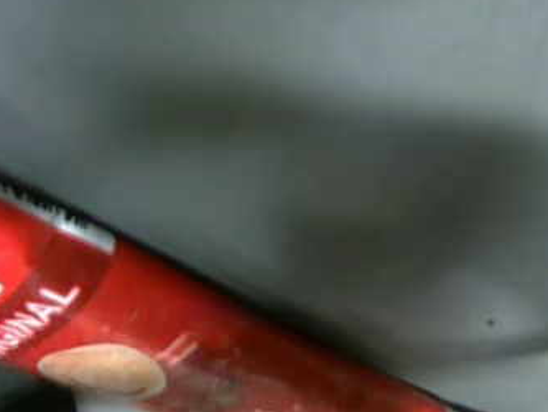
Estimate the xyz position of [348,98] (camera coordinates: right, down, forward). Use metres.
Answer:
(0.008, -0.012, 0.060)

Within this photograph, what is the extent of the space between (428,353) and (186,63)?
68 millimetres

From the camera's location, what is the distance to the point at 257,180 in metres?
0.07

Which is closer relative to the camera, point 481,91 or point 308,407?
point 481,91

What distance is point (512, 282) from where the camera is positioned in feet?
0.27

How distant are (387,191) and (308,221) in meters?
0.01

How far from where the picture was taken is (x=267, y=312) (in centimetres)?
8.7

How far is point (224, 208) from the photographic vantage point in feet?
0.23

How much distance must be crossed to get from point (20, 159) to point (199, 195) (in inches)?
0.79

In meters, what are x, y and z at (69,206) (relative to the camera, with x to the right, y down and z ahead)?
(-0.025, 0.000, 0.071)

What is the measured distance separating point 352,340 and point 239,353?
0.84 inches

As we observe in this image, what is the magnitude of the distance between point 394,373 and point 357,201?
46mm

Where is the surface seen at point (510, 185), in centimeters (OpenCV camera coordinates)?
(3.2, -0.3, 6.9)

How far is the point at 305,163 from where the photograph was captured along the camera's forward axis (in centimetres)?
6.6

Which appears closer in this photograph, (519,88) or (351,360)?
(519,88)

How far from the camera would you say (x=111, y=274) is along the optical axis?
0.07 metres

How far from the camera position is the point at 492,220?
7.3 centimetres

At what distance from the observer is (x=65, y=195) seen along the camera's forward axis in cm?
6.9

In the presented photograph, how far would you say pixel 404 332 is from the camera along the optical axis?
9.1 centimetres

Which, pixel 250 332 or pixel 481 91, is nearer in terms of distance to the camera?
pixel 481 91
